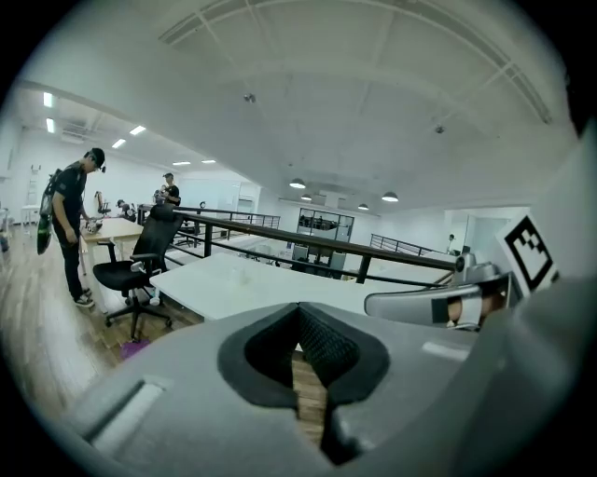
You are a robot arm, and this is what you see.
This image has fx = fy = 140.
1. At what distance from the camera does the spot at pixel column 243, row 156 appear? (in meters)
3.42 m
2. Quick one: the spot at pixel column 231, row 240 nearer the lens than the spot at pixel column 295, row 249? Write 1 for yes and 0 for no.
1
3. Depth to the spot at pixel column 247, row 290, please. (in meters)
0.64 m
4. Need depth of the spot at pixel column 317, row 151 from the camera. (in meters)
4.19 m
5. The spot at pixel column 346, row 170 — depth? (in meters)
5.02 m
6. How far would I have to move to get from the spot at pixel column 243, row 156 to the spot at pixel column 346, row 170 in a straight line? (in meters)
3.74 m
